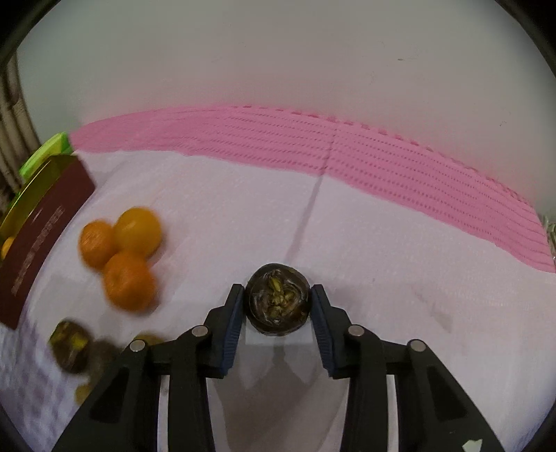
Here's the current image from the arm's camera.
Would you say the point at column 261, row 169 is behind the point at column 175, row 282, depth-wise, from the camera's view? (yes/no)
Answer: Yes.
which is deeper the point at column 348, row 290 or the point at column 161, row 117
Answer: Of the point at column 348, row 290 and the point at column 161, row 117, the camera is farther from the point at column 161, row 117.
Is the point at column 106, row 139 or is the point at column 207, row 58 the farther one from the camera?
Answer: Of the point at column 106, row 139 and the point at column 207, row 58, the more distant from the viewpoint is the point at column 106, row 139.
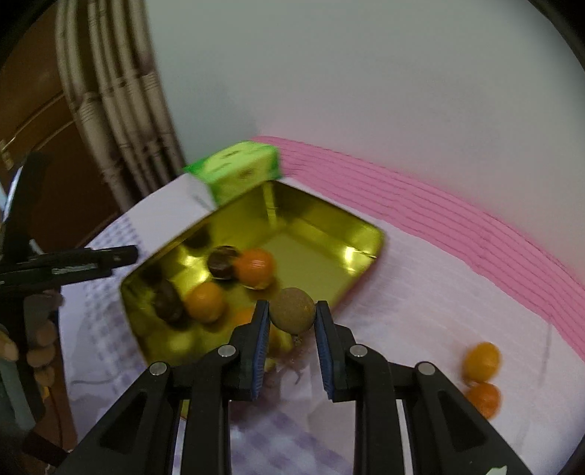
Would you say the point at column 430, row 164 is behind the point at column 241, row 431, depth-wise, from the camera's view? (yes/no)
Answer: Yes.
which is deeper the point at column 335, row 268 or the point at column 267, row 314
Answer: Of the point at column 335, row 268 and the point at column 267, row 314, the camera is farther from the point at column 335, row 268.
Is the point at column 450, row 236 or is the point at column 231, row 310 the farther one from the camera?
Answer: Of the point at column 450, row 236 and the point at column 231, row 310, the more distant from the viewpoint is the point at column 450, row 236.
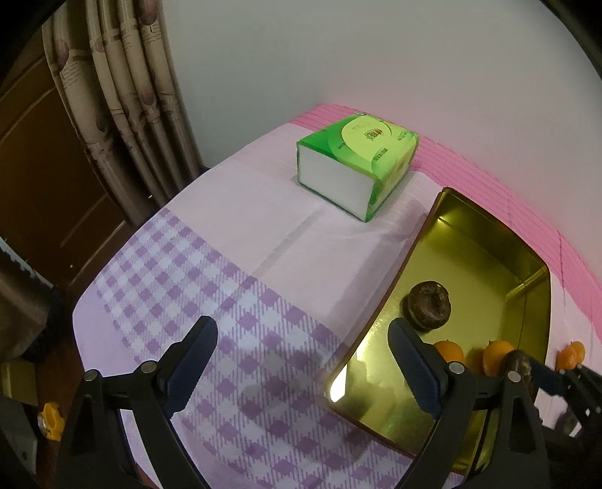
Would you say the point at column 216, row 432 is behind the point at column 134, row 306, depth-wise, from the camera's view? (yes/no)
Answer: No.
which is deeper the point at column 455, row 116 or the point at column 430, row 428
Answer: Of the point at column 455, row 116 and the point at column 430, row 428, the camera is farther from the point at column 455, row 116.
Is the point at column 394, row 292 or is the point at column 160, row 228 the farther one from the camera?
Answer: Of the point at column 394, row 292 and the point at column 160, row 228, the more distant from the viewpoint is the point at column 160, row 228.
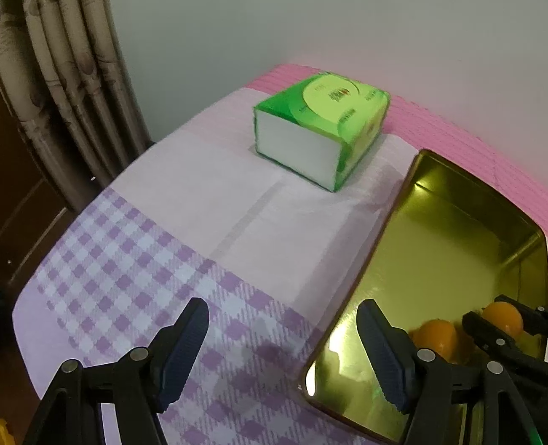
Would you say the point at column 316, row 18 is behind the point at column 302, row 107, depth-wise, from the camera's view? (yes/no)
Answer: Yes.
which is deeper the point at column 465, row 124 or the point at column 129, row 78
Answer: Of the point at column 465, row 124 and the point at column 129, row 78, the camera is farther from the point at column 129, row 78.
